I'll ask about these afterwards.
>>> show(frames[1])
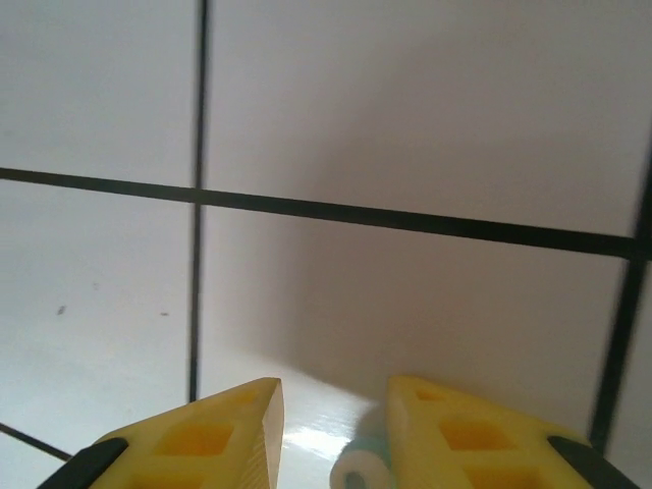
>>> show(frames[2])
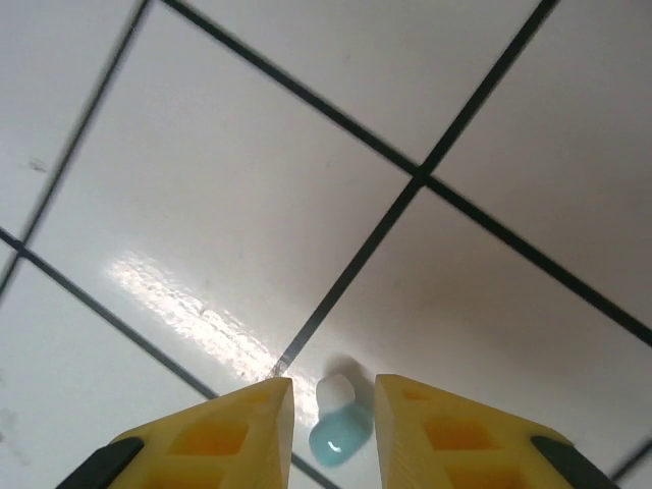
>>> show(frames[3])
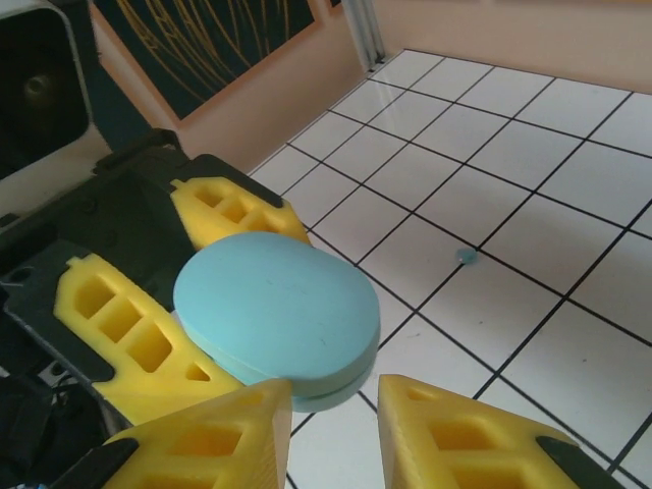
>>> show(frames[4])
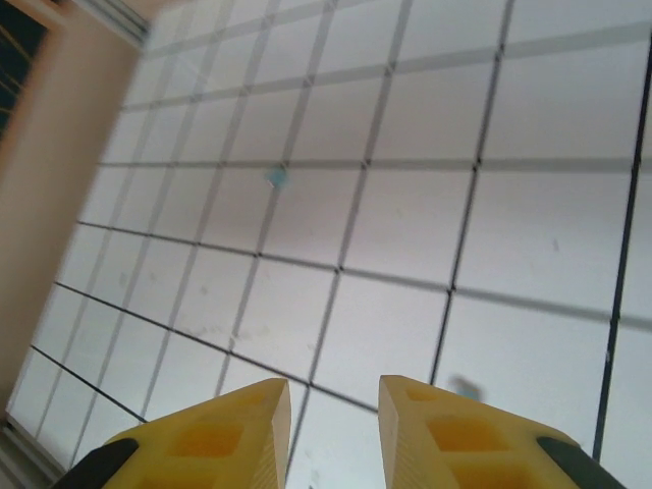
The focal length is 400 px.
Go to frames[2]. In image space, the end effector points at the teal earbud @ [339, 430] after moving down.
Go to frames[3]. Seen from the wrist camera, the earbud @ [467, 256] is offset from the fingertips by 152 mm right.
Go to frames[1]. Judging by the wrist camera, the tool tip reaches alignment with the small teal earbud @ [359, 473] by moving down.
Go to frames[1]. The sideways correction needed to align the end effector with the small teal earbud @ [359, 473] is 6 mm right.
